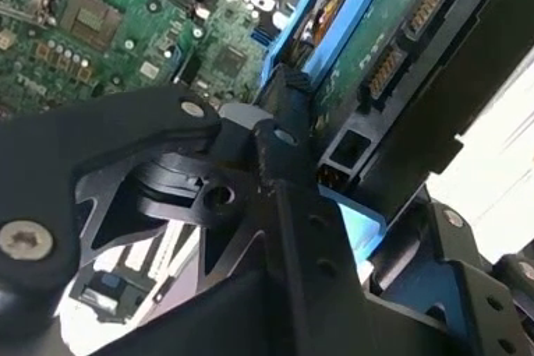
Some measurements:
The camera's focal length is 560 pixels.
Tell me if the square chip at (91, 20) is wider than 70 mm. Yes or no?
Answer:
No
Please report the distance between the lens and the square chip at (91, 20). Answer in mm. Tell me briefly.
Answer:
The square chip at (91, 20) appears at a camera distance of 432 mm.
